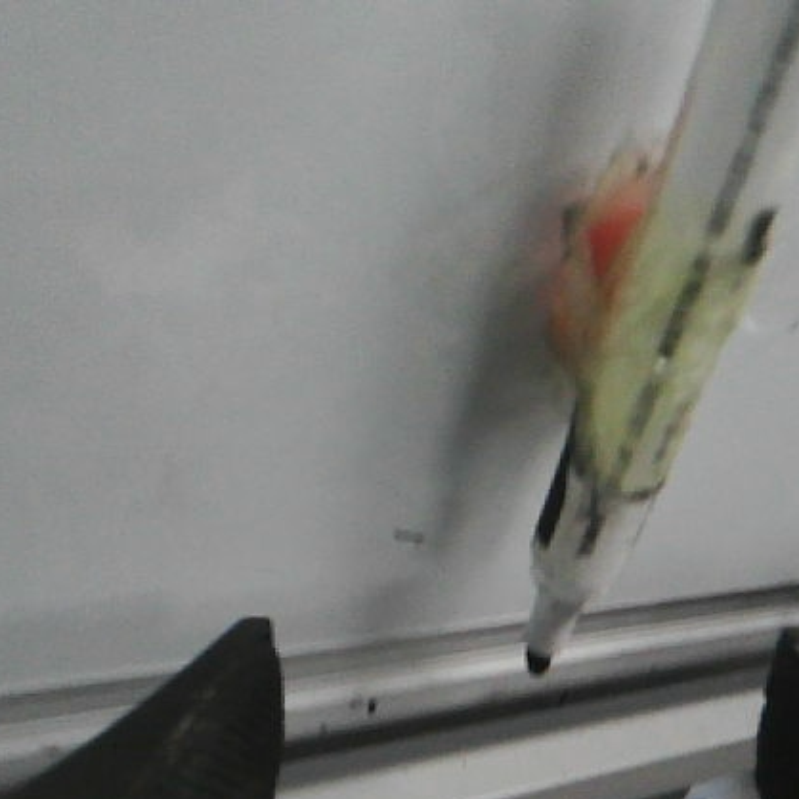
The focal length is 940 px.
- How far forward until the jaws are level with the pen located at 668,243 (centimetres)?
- Roughly 1.5cm
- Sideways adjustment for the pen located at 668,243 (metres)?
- Right: 0.017m
